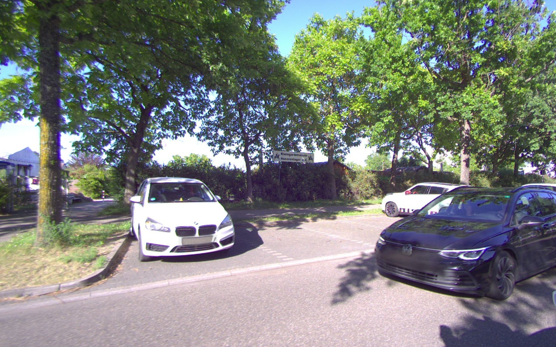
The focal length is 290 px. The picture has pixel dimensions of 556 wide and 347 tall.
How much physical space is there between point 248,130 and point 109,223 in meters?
10.1

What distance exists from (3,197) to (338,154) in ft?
66.1

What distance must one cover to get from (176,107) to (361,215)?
11140 millimetres

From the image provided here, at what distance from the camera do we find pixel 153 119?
15586mm

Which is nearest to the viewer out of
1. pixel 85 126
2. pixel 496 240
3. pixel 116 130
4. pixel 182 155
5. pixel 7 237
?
pixel 496 240

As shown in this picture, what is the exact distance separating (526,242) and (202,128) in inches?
629

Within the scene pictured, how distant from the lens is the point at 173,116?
17.3 meters

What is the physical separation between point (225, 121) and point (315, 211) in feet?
24.7

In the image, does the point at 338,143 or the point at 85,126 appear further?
the point at 338,143

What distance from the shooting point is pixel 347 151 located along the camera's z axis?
2337 centimetres

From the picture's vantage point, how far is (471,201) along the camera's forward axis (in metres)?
6.31

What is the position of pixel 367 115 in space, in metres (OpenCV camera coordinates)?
(5.03, -3.12, 16.36)

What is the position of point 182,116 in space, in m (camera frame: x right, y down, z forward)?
(-5.60, -3.21, 17.37)

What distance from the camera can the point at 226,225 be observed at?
19.3 ft

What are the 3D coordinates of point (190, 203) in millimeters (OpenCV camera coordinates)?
(-1795, 597, 6068)

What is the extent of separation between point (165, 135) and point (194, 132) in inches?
65.2

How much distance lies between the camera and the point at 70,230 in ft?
19.6

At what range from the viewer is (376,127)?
1284cm

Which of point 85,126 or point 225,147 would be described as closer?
point 85,126

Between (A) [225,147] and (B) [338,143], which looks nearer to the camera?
(A) [225,147]

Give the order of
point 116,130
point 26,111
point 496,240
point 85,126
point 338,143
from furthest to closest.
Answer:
point 338,143 > point 116,130 > point 85,126 > point 26,111 > point 496,240

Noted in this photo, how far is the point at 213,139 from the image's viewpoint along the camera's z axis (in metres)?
18.7

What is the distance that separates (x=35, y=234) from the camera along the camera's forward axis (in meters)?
6.44
